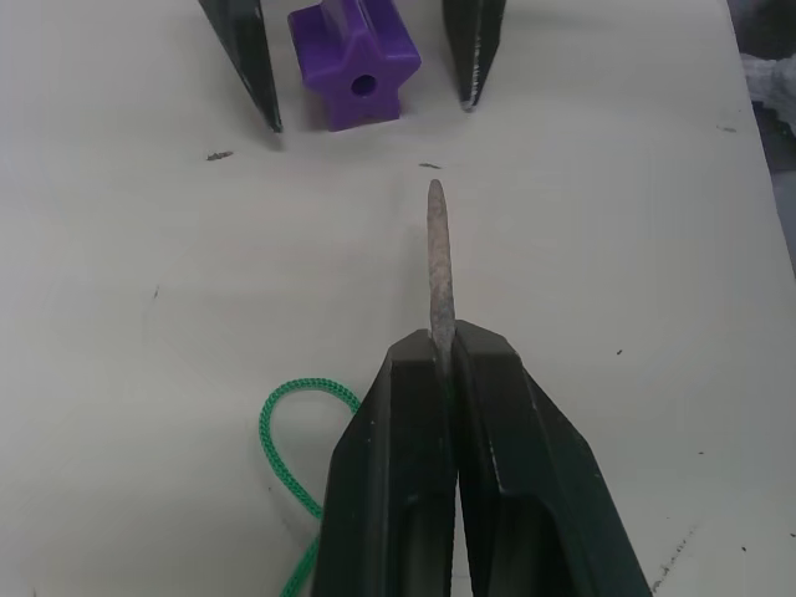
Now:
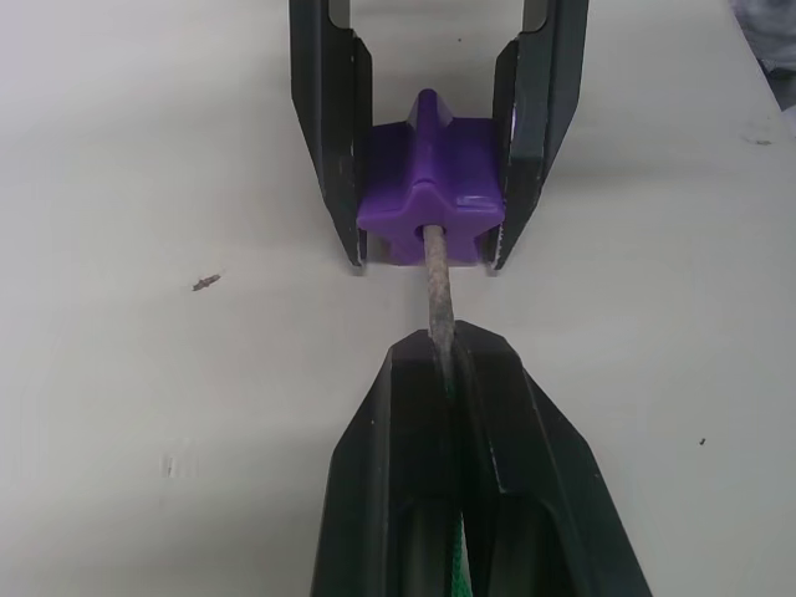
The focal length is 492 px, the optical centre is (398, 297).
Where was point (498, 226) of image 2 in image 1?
moved
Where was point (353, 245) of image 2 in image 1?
moved
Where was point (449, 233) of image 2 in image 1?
moved
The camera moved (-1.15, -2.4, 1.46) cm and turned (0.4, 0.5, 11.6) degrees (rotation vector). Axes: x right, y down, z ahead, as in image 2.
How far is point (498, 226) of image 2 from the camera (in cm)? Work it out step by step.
Same point in image 1: it moved, so can't triangulate
Estimated depth: about 10.9 cm
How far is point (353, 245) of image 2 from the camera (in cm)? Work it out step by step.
Same point in image 1: it moved, so can't triangulate
Estimated depth: about 11.0 cm
